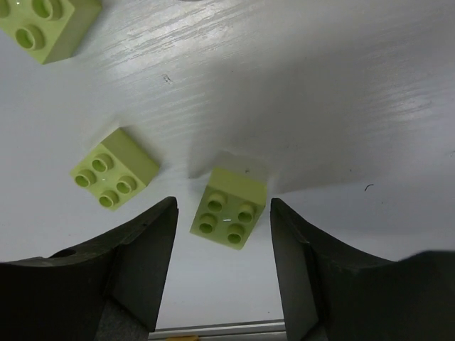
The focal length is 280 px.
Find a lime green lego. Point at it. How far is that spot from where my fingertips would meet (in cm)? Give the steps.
Where the fingertips would meet: at (222, 204), depth ≈ 14.9 cm
Lime green lego: at (229, 207), depth ≈ 14.3 cm
Ahead = object depth - fingertip depth = 14.3 - 14.9 = -0.6 cm
Right of the fingertips ≈ 0.4 cm
Down from the fingertips ≈ 0.1 cm
Straight-line distance = sqrt(ahead^2 + right^2 + down^2) = sqrt((-0.6)^2 + 0.4^2 + 0.1^2) = 0.7 cm
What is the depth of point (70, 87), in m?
0.14
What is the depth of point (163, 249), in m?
0.12
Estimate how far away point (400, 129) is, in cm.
12.9
